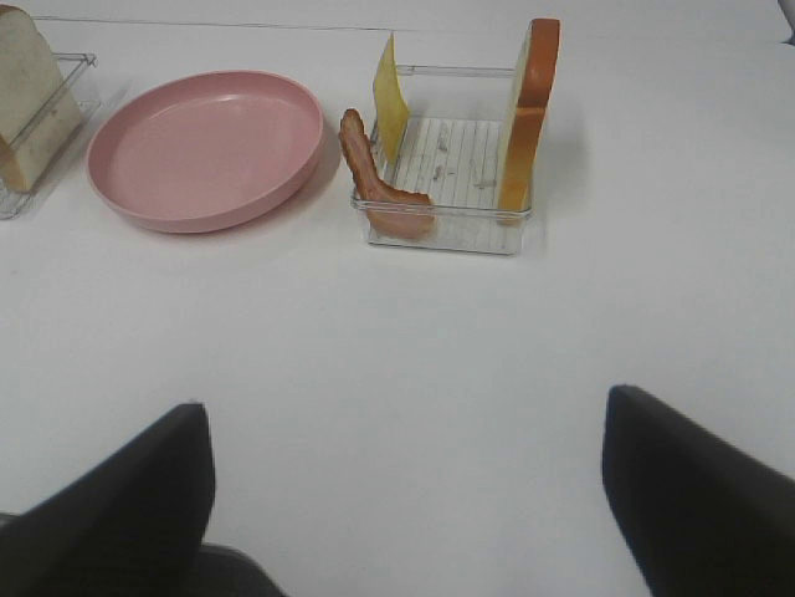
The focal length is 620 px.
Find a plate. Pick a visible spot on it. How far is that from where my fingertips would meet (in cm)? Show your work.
Where the fingertips would meet: pixel (398, 436), depth ≈ 12.0 cm
Plate: pixel (208, 149), depth ≈ 57.2 cm
Forward = object depth - fingertip depth = 57.2 - 12.0 = 45.2 cm
Right of the fingertips ≈ -17.4 cm
Down from the fingertips ≈ -14.6 cm
Total distance = √(forward² + right² + down²) = √(45.2² + (-17.4)² + (-14.6)²) = 50.6 cm
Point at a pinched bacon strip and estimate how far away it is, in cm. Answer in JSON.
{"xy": [413, 226], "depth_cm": 46.6}
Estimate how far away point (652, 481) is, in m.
0.10
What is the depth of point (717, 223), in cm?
48.7
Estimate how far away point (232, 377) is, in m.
0.42
